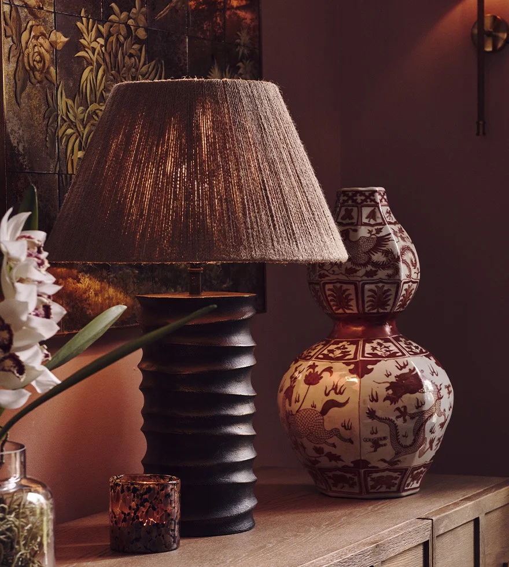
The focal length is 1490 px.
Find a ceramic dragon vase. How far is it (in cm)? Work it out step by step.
Position in the image: (366, 365)
Edges: (364, 497), (368, 187)
Apparent size = sqrt((368 - 364)**2 + (497 - 187)**2) = 310 px
Real size ~ 44.5 cm
Distance = focal length * real size / apparent size = 1490 * 44.5 / 310 = 213.9 cm
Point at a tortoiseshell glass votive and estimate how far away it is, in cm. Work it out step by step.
Position in the image: (144, 513)
Edges: (143, 552), (146, 474)
Apparent size = sqrt((146 - 143)**2 + (552 - 474)**2) = 78 px
Real size ~ 9.7 cm
Distance = focal length * real size / apparent size = 1490 * 9.7 / 78 = 185.3 cm
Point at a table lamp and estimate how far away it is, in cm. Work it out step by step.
Position in the image: (199, 217)
Edges: (189, 78), (210, 533)
Apparent size = sqrt((210 - 189)**2 + (533 - 78)**2) = 455 px
Real size ~ 56.0 cm
Distance = focal length * real size / apparent size = 1490 * 56.0 / 455 = 183.4 cm
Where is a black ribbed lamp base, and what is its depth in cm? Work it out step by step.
Position in the image: (202, 409)
Edges: (191, 296), (214, 534)
Apparent size = sqrt((214 - 191)**2 + (534 - 296)**2) = 239 px
Real size ~ 30.7 cm
Distance = focal length * real size / apparent size = 1490 * 30.7 / 239 = 191.4 cm
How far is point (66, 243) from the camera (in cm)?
181.3
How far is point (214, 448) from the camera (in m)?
1.913
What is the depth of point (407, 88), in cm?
261.2
